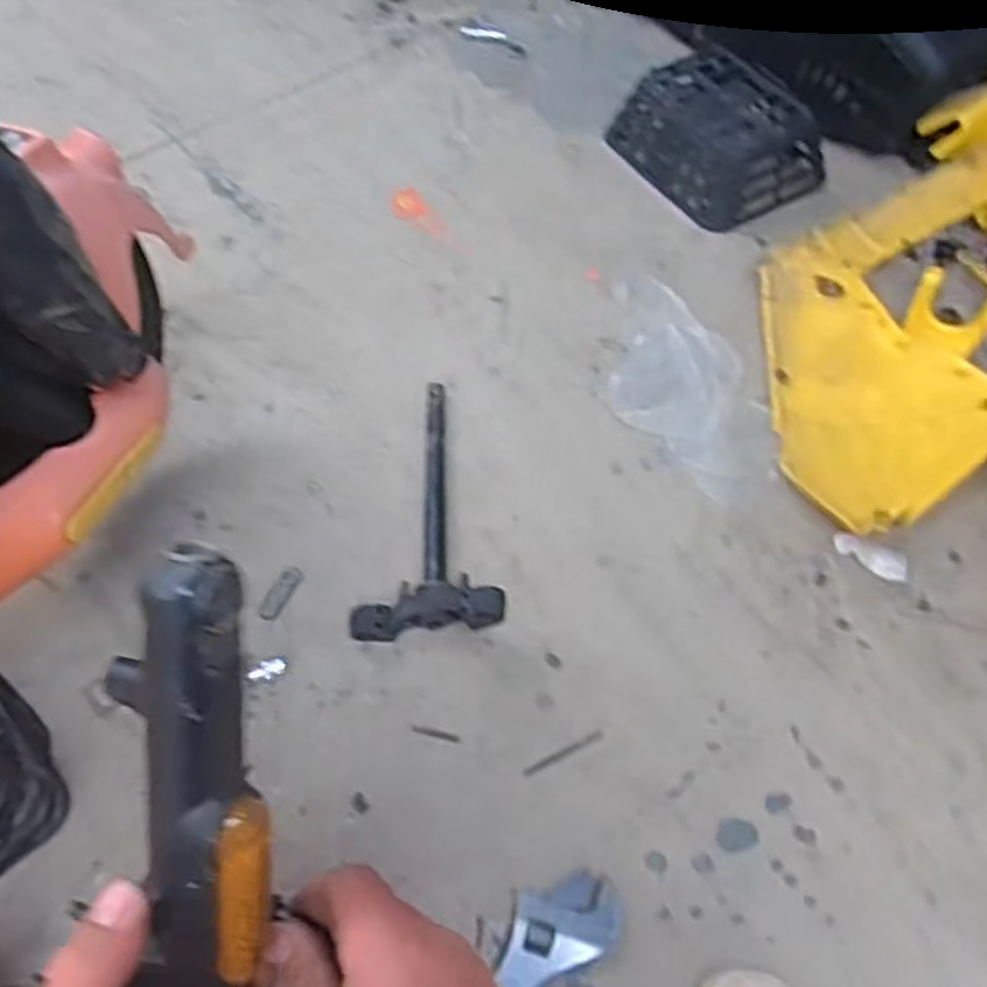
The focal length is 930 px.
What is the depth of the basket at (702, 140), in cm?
153.2
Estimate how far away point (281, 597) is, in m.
1.048
